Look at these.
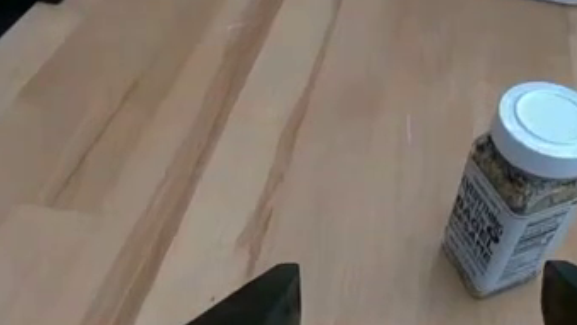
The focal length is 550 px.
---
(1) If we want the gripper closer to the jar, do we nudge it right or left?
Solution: right
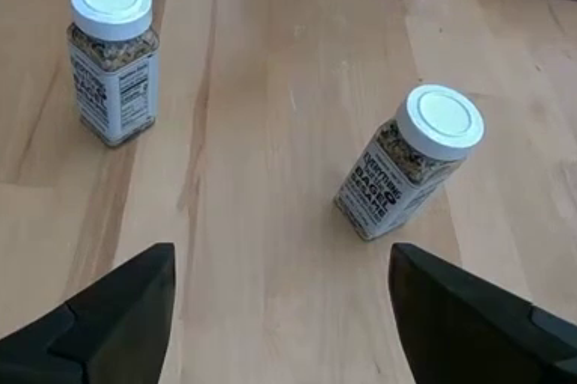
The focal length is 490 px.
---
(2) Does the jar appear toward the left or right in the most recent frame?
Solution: left
